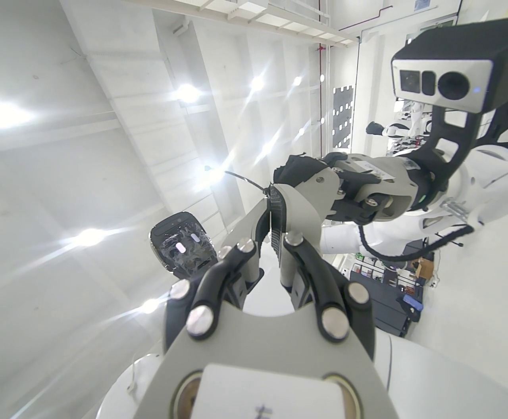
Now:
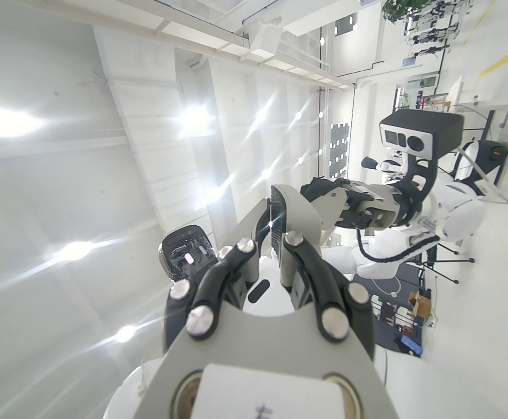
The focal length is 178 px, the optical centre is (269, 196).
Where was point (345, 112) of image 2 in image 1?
[348, 73]
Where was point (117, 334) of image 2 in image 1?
[143, 306]
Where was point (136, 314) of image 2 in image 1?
[157, 289]
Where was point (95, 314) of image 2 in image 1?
[119, 291]
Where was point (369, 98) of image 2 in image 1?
[376, 53]
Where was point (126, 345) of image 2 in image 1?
[152, 315]
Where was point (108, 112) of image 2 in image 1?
[93, 94]
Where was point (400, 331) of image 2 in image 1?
[402, 291]
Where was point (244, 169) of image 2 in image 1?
[244, 145]
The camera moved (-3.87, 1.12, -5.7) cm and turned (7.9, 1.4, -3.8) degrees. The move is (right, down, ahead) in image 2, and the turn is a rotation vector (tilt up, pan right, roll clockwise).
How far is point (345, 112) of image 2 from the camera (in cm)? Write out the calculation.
Match in image 1: (348, 73)
Lens distortion: small
Corrected for the turn = (348, 73) rotated by (-7.9, -1.4, 3.8) degrees = (344, 112)
Shift in x = 344 - 345 = -1 px, too small to triangulate
Estimated depth ≈ 736.8 cm
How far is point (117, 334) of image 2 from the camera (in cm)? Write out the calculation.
Match in image 1: (143, 306)
Lens distortion: small
Corrected for the turn = (143, 306) rotated by (-7.9, -1.4, 3.8) degrees = (114, 336)
Shift in x = 114 - 117 = -3 px, too small to triangulate
Estimated depth ≈ 397.8 cm
